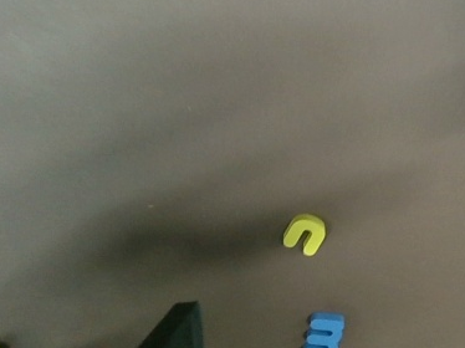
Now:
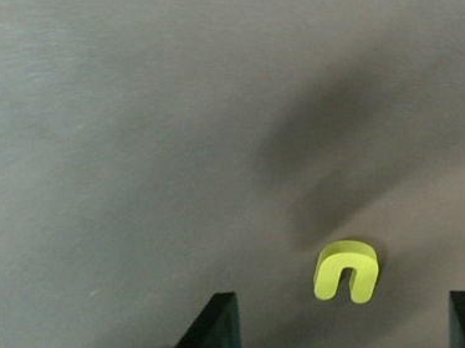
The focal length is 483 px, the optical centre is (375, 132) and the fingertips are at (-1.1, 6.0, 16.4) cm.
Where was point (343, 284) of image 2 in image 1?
[301, 240]
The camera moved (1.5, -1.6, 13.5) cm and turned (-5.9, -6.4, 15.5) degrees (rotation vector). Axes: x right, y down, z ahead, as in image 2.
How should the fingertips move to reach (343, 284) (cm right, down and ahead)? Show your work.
In image 1: (301, 240)
Lens distortion: small
Without the rotation = (301, 240) rotated by (5.9, 6.4, -15.5) degrees = (380, 197)
Parallax in y = 197 - 284 = -87 px
Pixels from centre = 197 - 132 = 65 px
Depth = (focal length * move down - pixels from centre * move ahead) / parallax = (483 * (-1.6) - 65 * 13.5) / (-87) = (-772.8 - 877.5) / (-87) = -1650.3 / (-87) = 19.0 cm
Right of the camera = (x - centre x) * depth / focal length = (343 - 375) * 19.0 / 483 = -1.3 cm
Down from the camera = (y - centre y) * depth / focal length = (284 - 132) * 19.0 / 483 = 6.0 cm
From the fingertips = (right, down, depth) - fingertips = (-1.3, 6.0, 19.0) - (-1.1, 6.0, 16.4) = (-0.2, 0.0, 2.6) cm
Is that point where the fingertips would close? no
